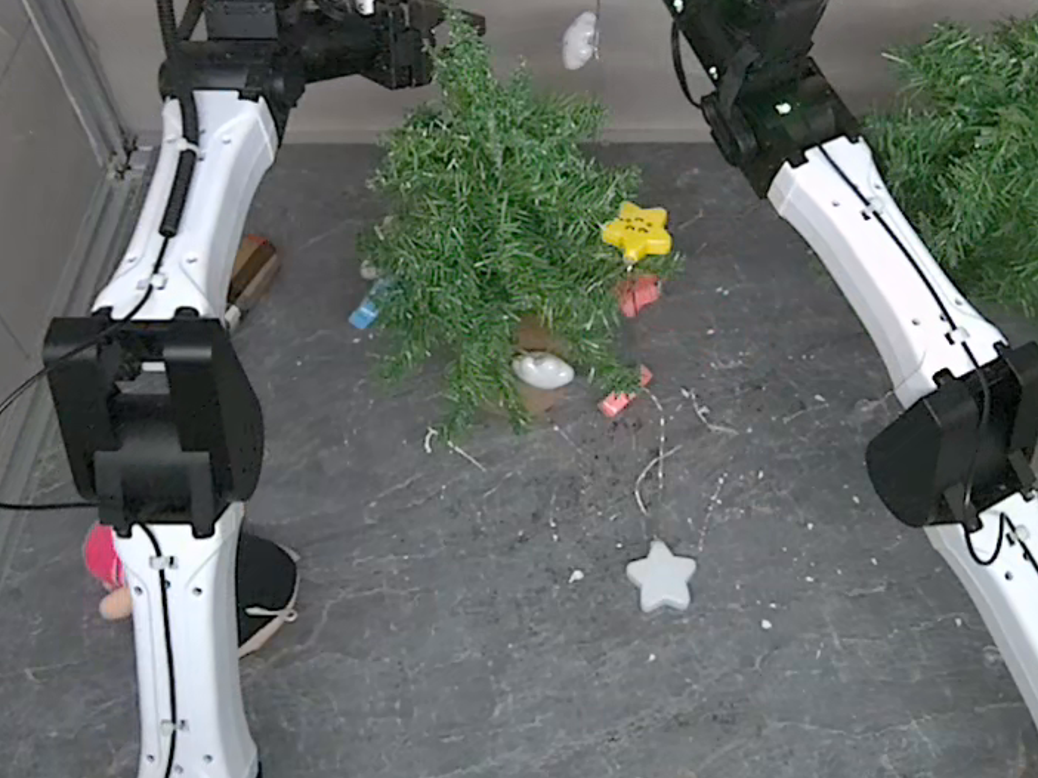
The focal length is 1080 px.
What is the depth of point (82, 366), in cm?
57.5
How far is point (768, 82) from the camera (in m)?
0.74
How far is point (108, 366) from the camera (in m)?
0.60
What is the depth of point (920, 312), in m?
0.68
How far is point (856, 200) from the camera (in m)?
0.71
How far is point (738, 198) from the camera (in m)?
1.18
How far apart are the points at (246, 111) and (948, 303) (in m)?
0.46
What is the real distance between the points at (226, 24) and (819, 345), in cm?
62.6
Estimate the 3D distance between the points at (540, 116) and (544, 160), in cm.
4.1
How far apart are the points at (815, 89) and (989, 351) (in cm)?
22.0
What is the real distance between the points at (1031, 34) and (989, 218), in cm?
14.3
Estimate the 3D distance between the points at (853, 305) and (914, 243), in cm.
5.9
